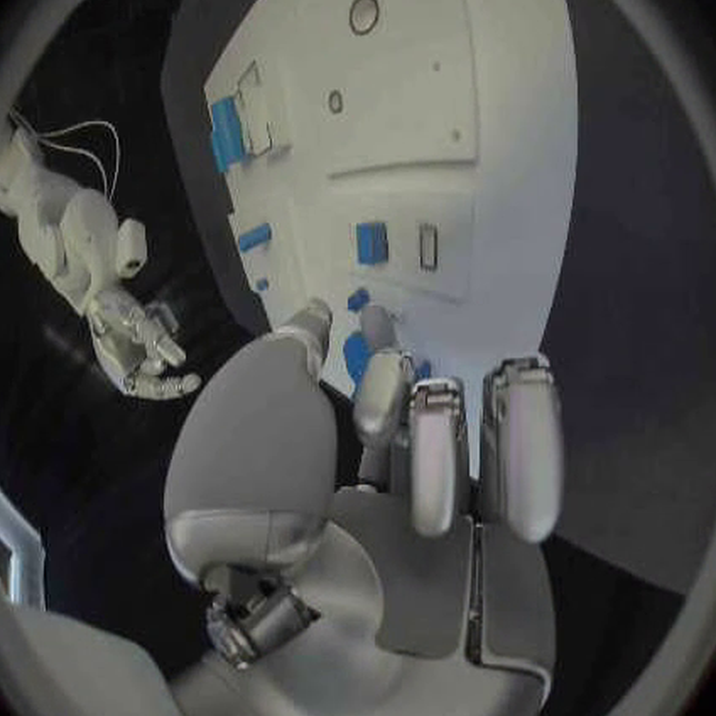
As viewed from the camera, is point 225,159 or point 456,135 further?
point 225,159

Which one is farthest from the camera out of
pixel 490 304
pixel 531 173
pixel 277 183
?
pixel 277 183

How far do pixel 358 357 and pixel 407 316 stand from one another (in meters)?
0.06

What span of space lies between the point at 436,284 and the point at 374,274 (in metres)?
0.05

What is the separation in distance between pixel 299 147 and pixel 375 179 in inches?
3.01

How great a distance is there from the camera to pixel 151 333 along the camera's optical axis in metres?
0.19

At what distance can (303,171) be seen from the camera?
166 millimetres

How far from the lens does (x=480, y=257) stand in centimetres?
12.1

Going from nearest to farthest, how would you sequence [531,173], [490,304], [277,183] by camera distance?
[531,173] < [490,304] < [277,183]

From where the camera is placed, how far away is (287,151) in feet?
0.54

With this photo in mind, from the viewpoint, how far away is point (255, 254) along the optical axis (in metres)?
0.27

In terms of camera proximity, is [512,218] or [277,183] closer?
[512,218]

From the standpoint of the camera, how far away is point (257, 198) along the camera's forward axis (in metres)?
0.22

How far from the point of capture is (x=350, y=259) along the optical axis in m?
0.18

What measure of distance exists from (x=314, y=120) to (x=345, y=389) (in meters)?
0.24

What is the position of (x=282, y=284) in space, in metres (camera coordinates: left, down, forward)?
(0.091, -0.071, 0.264)

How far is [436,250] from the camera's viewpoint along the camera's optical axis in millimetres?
134

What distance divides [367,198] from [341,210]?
0.03m

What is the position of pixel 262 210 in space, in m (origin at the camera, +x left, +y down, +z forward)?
(0.106, -0.132, 0.223)

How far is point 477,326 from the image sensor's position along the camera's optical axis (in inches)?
5.64

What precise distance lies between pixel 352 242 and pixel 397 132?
0.251 ft

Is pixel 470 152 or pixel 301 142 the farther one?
pixel 301 142

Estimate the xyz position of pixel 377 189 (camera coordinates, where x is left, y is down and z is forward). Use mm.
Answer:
(-13, -90, 138)
